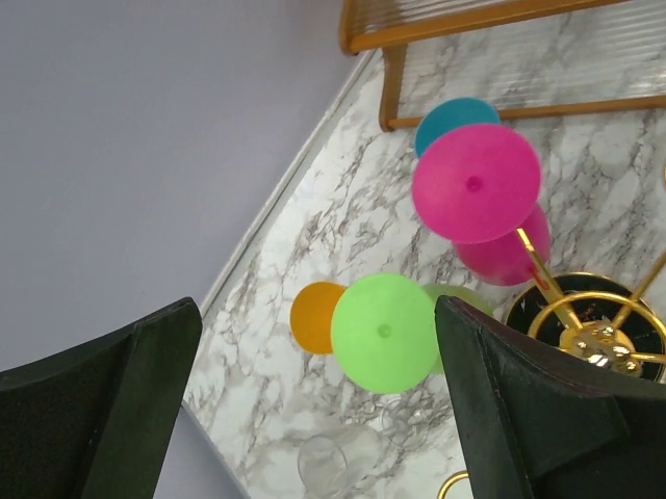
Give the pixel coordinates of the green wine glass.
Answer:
[383, 331]

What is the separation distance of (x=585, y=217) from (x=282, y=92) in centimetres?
45.8

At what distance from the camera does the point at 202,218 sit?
0.665m

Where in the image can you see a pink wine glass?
(476,182)

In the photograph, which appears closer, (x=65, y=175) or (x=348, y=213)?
(x=65, y=175)

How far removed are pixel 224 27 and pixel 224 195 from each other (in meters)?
0.251

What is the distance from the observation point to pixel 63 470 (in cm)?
7.5

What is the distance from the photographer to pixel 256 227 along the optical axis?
2.430ft

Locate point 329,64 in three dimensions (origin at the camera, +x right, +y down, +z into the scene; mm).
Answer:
(-12, -309, 660)

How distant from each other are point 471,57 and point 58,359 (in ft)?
2.086

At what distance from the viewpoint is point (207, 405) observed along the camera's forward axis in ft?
2.376

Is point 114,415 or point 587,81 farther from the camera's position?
point 587,81

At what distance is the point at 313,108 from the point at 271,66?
121 mm

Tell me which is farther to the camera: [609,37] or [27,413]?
[609,37]

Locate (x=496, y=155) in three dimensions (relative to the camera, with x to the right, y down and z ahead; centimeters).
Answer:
(9.5, -5.9, 24.2)

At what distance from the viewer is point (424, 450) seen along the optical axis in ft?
1.728

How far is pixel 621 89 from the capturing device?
1.580ft

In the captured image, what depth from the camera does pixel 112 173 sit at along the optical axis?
522 mm

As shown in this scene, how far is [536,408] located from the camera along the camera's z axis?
7.7 cm
